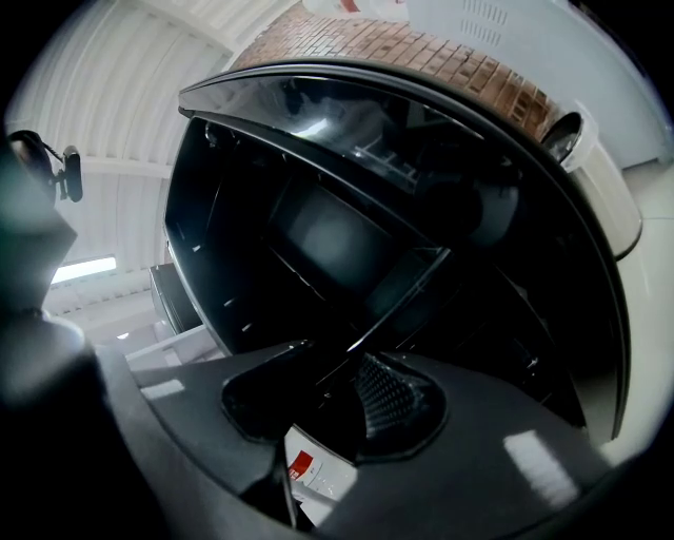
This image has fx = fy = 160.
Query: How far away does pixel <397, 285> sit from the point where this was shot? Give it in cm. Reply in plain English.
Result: Estimated at 39.8 cm.
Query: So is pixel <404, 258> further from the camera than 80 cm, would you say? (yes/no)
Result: No.
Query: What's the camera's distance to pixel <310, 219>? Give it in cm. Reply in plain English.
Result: That's 47.4 cm.
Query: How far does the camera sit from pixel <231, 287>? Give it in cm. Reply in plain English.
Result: It's 33.5 cm away.
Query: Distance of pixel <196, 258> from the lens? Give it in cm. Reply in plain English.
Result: Pixel <196, 258> sits about 32.5 cm away.
